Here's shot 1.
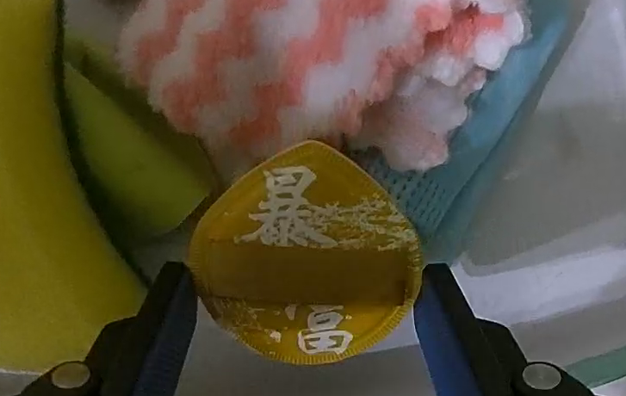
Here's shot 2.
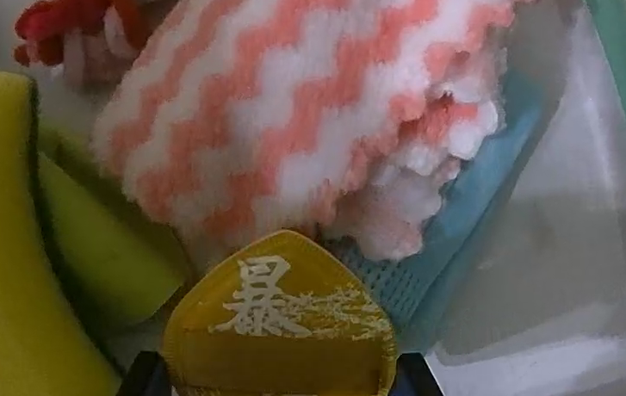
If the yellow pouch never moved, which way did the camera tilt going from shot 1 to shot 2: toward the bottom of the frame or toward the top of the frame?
toward the top of the frame
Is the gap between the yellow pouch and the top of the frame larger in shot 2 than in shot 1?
yes
